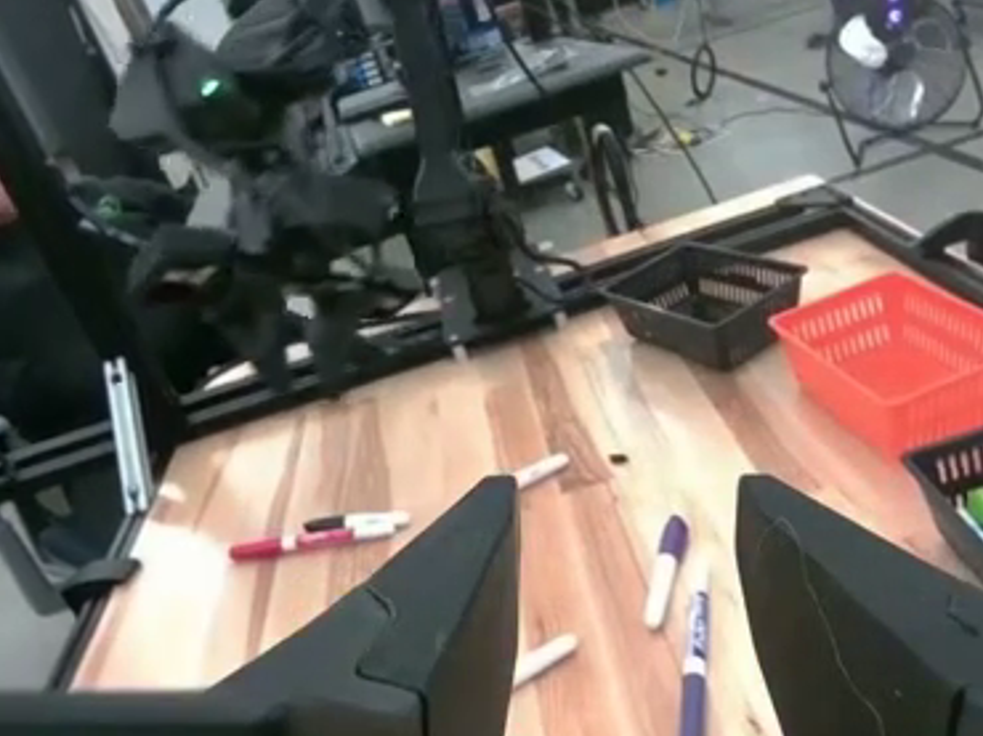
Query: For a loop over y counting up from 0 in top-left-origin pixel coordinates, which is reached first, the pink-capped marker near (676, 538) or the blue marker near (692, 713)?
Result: The pink-capped marker.
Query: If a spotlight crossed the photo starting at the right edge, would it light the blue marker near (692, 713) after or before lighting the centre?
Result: Before.
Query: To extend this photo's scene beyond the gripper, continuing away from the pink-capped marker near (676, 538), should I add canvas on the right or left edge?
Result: Left.
